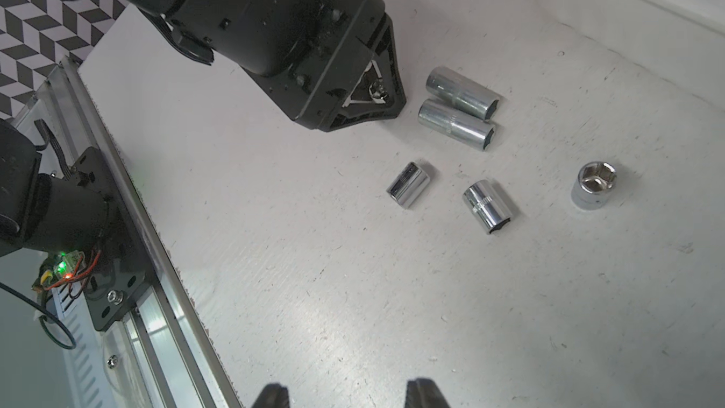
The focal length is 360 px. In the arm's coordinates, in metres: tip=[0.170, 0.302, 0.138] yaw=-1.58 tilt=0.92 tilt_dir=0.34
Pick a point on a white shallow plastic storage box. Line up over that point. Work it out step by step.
White shallow plastic storage box: pixel (690, 28)
Where the gripper would land: (415, 365)
Gap right in the picture ~ 0.133 m
Gap up in the picture ~ 0.124 m
Picture right, in the arm's axes = (cos(yaw), sin(yaw)) = (cos(-1.58), sin(-1.58)) = (-0.009, -1.000)
Picture up, in the arm's axes = (-sin(yaw), cos(yaw)) = (1.000, -0.009)
Move = gap right * picture right + gap up * picture up = 0.133 * (-0.009, -1.000) + 0.124 * (1.000, -0.009) = (0.123, -0.134) m
Goal = tip + move = (0.170, 0.302) + (0.123, -0.134) = (0.293, 0.168) m
Length of the move = sqrt(0.123**2 + (-0.134)**2) = 0.182 m
Lined up before the move (within 0.02 m)? 0.182 >= 0.02, so no
